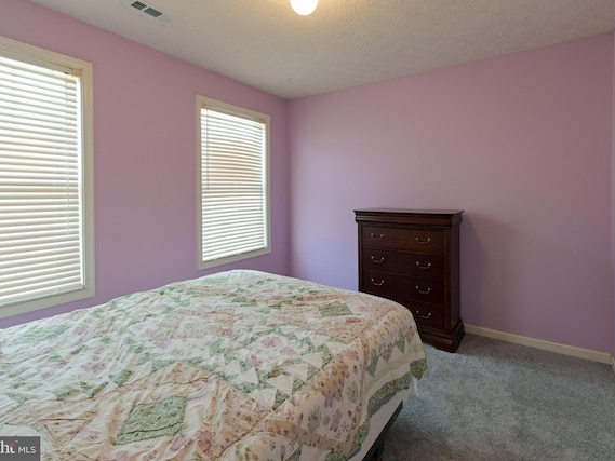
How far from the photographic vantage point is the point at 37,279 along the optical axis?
2224 millimetres

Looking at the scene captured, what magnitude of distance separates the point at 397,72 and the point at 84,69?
8.71 ft

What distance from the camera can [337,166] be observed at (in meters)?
3.87

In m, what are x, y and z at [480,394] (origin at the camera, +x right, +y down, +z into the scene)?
(1.15, 1.09, 2.18)

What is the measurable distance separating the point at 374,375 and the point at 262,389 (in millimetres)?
549

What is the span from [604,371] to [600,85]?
2147mm

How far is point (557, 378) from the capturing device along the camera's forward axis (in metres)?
2.34

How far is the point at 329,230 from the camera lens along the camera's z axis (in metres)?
4.00

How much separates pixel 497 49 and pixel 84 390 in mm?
3468

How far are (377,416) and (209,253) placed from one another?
241 cm

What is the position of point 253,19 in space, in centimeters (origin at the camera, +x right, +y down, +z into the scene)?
(-37, -147, 231)

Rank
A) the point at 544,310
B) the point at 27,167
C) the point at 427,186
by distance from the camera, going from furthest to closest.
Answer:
the point at 427,186, the point at 544,310, the point at 27,167

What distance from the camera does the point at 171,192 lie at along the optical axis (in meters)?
2.98

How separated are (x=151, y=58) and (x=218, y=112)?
0.78 meters

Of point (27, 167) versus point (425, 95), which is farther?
point (425, 95)

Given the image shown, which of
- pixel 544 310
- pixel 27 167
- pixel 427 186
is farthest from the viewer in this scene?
pixel 427 186

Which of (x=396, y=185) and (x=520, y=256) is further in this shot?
(x=396, y=185)

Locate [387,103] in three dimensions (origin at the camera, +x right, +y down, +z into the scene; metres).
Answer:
(0.85, -1.34, 3.48)

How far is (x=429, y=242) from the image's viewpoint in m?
2.81

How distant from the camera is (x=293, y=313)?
167 centimetres

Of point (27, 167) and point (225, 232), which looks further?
point (225, 232)

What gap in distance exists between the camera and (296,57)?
9.64 ft

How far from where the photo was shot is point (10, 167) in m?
2.09
